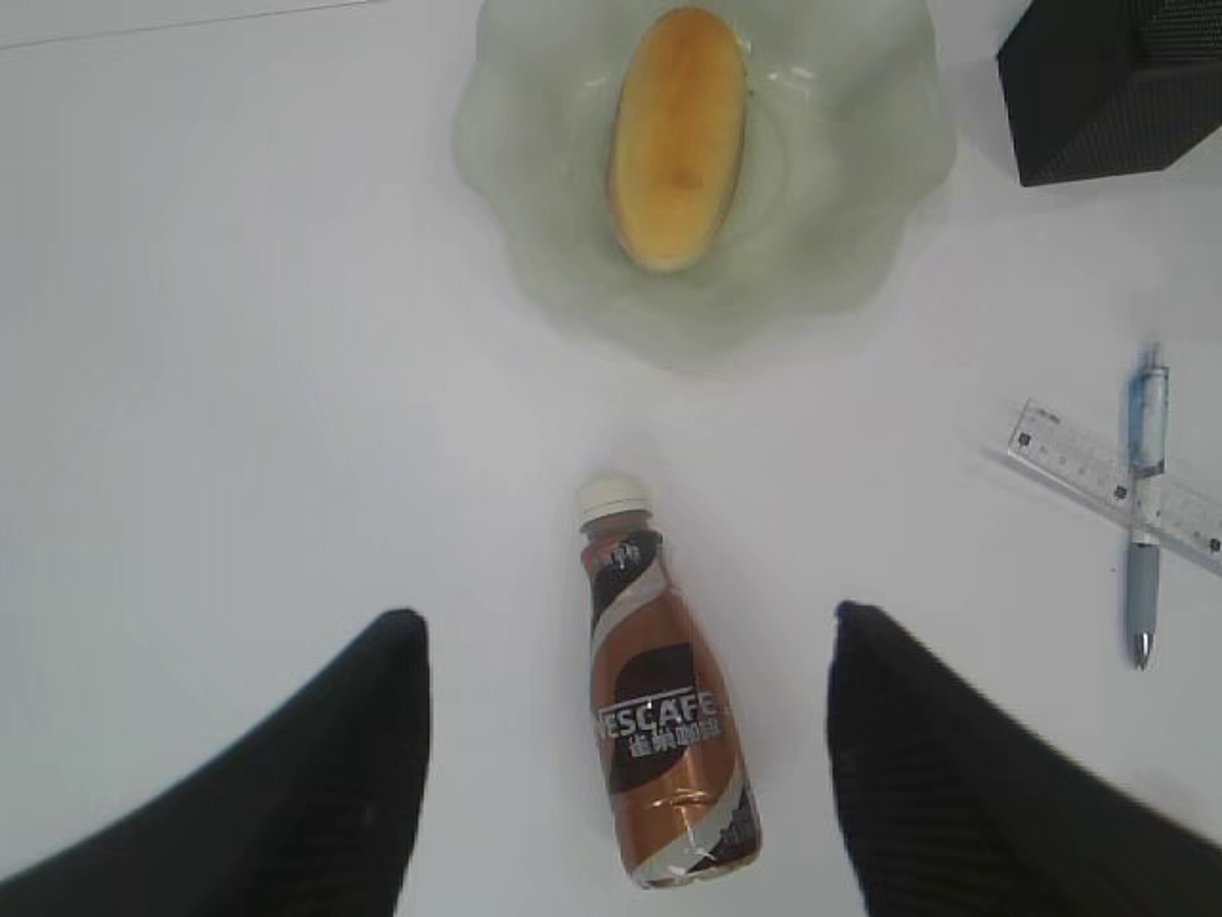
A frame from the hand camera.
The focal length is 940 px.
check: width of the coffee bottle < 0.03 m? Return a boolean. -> false
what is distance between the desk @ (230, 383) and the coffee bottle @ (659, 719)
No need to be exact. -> 0.26 m
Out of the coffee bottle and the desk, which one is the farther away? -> the desk
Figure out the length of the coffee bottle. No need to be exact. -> 0.16 m
